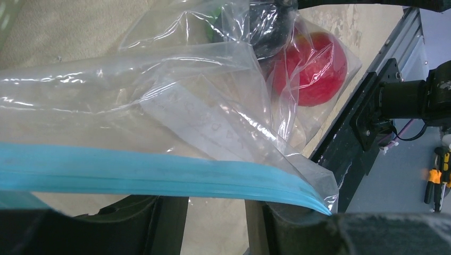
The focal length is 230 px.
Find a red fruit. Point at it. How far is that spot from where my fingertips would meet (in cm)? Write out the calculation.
Where the fingertips would meet: pixel (217, 166), depth ~ 14.8 cm
Red fruit: pixel (318, 62), depth ~ 20.9 cm
Forward = object depth - fingertip depth = 20.9 - 14.8 = 6.1 cm
Right of the fingertips ~ 9.0 cm
Down from the fingertips ~ -8.5 cm
Distance = sqrt(forward**2 + right**2 + down**2) = sqrt(6.1**2 + 9.0**2 + (-8.5)**2) = 13.8 cm
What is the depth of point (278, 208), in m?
0.075
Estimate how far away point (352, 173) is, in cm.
36.6
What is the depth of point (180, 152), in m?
0.192
